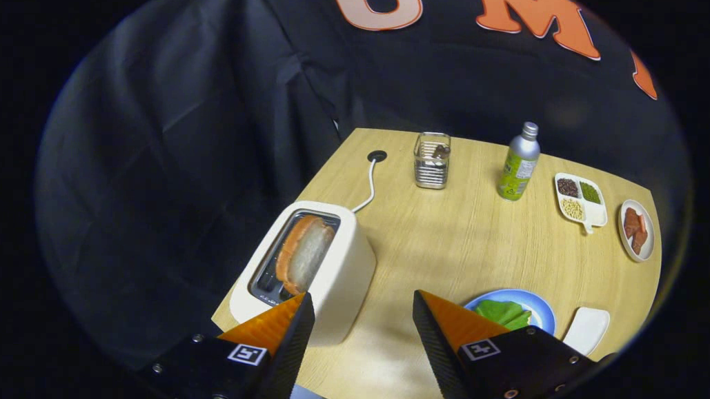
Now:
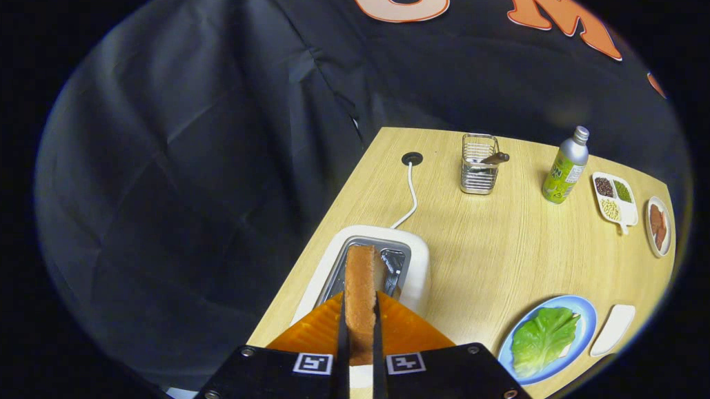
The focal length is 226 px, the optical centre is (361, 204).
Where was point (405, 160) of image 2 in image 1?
[370, 158]
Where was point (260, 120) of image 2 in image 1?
[247, 117]
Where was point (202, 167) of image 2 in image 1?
[191, 157]
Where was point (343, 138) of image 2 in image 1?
[323, 138]
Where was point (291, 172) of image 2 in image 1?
[272, 167]
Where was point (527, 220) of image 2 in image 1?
[478, 215]
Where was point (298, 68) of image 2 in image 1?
[285, 71]
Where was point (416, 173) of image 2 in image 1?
[378, 169]
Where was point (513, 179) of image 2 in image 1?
[469, 176]
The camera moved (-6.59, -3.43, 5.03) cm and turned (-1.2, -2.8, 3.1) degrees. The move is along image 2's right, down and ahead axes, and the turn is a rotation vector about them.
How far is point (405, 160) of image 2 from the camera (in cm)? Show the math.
Match in image 1: (370, 158)
Lens distortion: too large to triangulate
Estimated depth ≈ 57.4 cm
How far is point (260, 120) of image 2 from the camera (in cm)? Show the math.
Match in image 1: (247, 117)
Lens distortion: too large to triangulate
Estimated depth ≈ 68.1 cm
